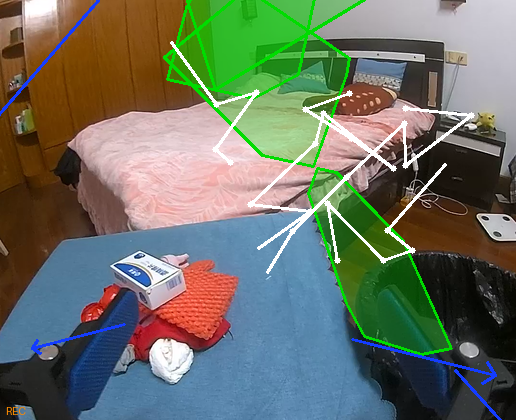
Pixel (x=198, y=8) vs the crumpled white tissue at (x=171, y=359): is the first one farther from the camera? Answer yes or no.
Yes.
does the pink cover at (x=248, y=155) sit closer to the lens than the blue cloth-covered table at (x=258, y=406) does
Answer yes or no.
No.
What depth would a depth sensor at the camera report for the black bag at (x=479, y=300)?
41.4 cm.
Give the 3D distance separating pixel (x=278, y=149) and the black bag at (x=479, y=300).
77.7 cm.
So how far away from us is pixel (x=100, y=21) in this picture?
227.5 cm.
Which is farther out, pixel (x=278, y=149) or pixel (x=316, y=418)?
Pixel (x=278, y=149).
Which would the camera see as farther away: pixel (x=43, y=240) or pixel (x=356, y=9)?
Pixel (x=356, y=9).
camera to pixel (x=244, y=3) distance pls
261.7 cm.
